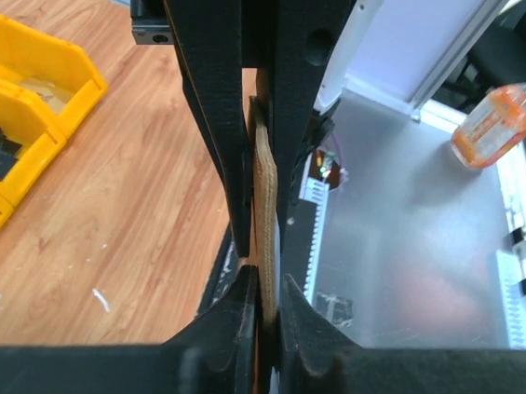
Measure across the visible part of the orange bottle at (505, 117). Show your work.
Real size: about 10.3 cm
Edges: (487, 95), (523, 137)
Size in the image = sqrt((523 - 487)^2 + (137 - 95)^2) = 55 px
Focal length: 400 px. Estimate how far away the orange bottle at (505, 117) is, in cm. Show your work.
Depth = focal length * real size / size in the image = 400 * 10.3 / 55 = 74.9 cm
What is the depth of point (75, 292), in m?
0.47
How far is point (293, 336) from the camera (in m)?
0.08
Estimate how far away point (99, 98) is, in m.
0.60
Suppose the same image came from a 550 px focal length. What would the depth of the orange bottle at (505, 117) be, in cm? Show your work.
Depth = focal length * real size / size in the image = 550 * 10.3 / 55 = 103.0 cm
